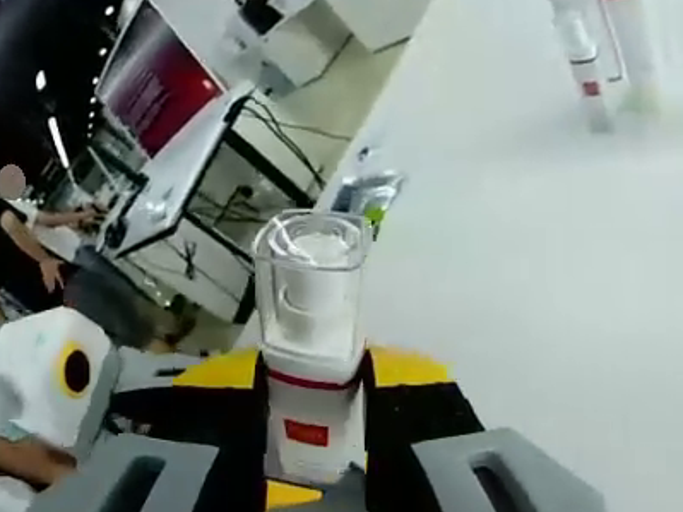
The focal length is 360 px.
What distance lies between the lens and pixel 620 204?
22.7cm

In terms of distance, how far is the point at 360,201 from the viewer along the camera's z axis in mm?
473

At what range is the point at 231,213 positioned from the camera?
8.036ft

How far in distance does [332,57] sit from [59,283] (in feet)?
11.216

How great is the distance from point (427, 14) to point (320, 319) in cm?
84.2

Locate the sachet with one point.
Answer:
[362,201]

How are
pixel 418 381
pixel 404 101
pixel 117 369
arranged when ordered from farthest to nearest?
pixel 404 101
pixel 117 369
pixel 418 381

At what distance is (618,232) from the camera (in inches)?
8.69

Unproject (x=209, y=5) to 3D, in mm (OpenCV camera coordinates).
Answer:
(-1603, -3025, 3446)

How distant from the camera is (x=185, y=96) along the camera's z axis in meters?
0.539

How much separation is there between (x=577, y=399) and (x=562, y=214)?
15.3 centimetres

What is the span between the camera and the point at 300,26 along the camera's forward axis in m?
3.116

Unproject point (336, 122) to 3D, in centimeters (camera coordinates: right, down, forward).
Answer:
(-3.1, -99.6, 258.2)

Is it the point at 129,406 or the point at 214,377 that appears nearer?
the point at 214,377

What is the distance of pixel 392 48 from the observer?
267.8 cm

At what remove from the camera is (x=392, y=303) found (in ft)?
1.140

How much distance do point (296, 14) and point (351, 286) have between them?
3841 mm

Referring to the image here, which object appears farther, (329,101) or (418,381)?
(329,101)
